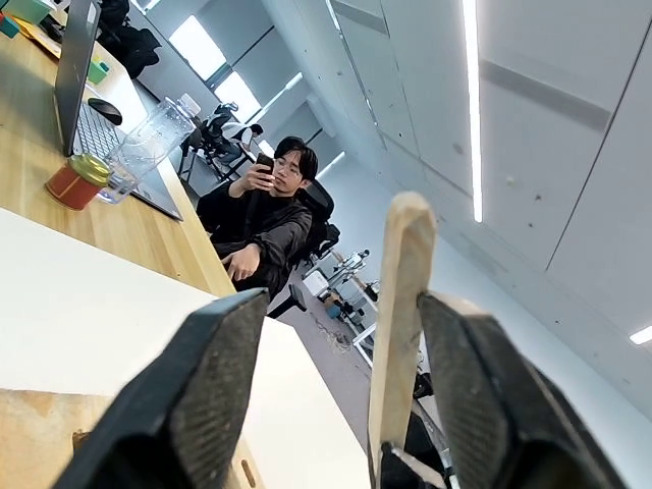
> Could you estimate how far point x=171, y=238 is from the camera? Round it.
I'd say 0.62 m.
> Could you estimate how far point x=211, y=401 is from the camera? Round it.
I'd say 0.06 m.
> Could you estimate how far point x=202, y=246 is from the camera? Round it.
I'd say 0.72 m.
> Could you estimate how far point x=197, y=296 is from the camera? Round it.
I'd say 0.53 m.
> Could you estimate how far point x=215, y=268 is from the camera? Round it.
I'd say 0.69 m.
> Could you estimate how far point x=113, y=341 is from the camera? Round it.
I'd say 0.33 m.
